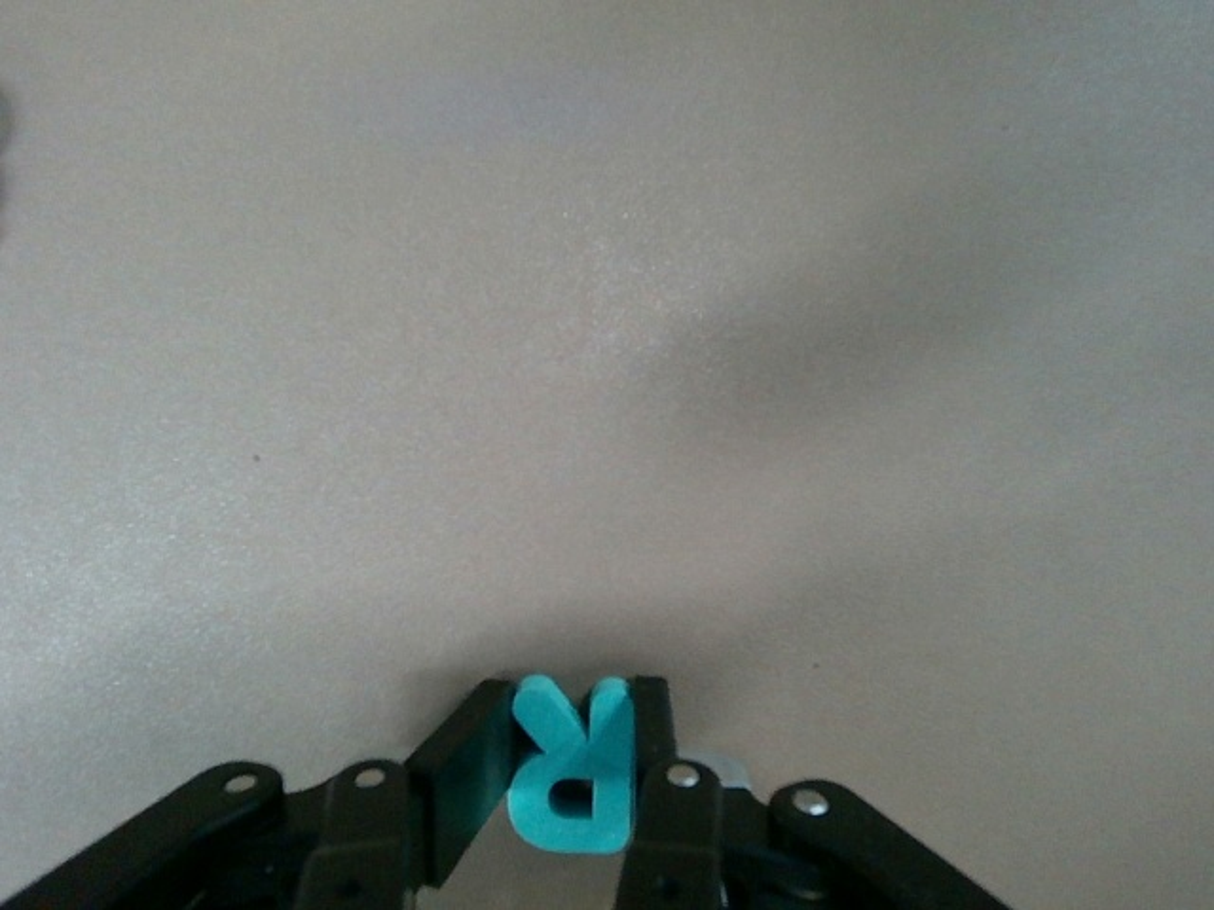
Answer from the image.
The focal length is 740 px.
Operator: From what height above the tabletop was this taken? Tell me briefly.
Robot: The camera is at 15.7 centimetres.
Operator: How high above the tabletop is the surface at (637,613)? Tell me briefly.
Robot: Its height is 0.0 centimetres.
